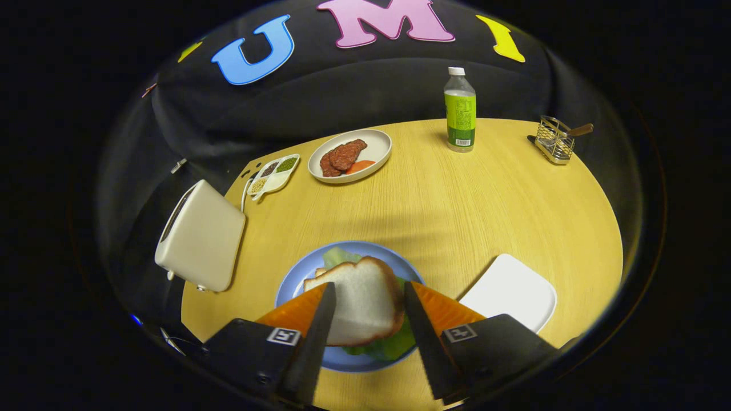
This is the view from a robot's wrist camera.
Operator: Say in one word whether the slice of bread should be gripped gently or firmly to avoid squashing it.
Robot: Gently
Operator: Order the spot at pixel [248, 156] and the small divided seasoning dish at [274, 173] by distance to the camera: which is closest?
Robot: the small divided seasoning dish at [274, 173]
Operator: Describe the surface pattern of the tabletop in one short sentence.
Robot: The tabletop has a light wood grain pattern.
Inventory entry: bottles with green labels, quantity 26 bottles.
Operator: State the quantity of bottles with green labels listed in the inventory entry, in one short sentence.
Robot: The inventory entry lists 26 bottles.
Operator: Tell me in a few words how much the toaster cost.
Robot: Can't tell from the photo.
